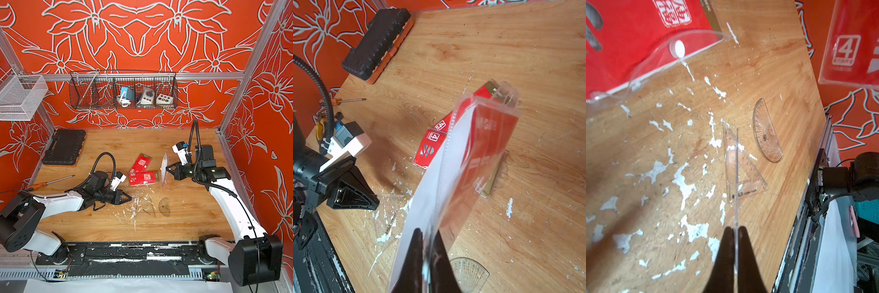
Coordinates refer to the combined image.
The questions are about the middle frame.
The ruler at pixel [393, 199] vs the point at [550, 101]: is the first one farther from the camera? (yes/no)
Yes
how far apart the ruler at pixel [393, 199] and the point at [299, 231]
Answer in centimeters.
32.9 cm
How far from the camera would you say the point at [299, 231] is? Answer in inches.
17.4 in
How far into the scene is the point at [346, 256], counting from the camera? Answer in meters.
0.357 m
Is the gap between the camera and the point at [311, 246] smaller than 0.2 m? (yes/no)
No
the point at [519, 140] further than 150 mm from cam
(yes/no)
Yes
